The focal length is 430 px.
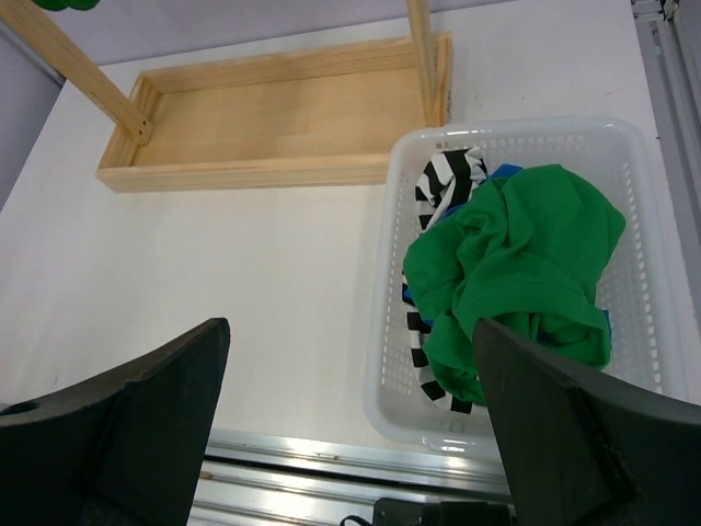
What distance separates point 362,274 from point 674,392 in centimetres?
35.0

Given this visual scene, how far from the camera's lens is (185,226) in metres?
0.680

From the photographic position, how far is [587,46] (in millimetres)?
628

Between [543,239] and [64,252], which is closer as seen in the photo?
[543,239]

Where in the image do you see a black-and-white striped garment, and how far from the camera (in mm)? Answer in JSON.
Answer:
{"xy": [444, 181], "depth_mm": 484}

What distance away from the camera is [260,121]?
725mm

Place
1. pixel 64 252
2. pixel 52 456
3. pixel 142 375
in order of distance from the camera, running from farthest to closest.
pixel 64 252, pixel 142 375, pixel 52 456

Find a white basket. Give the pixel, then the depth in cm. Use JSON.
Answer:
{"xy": [515, 129], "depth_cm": 48.5}

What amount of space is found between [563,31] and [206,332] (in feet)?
2.441

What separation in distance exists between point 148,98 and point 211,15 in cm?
19.5

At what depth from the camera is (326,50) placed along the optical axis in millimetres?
694

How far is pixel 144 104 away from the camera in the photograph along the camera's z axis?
77.6 cm

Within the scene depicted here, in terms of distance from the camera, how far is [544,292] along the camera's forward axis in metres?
0.353

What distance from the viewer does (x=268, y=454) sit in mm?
509

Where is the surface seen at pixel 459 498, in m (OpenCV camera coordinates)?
(0.108, 0.238, 0.441)

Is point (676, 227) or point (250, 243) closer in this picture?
point (676, 227)

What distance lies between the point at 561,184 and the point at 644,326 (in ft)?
0.501

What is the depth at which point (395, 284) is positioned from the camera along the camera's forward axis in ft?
1.513

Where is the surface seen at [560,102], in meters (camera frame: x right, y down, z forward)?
(0.290, -0.234, 0.602)
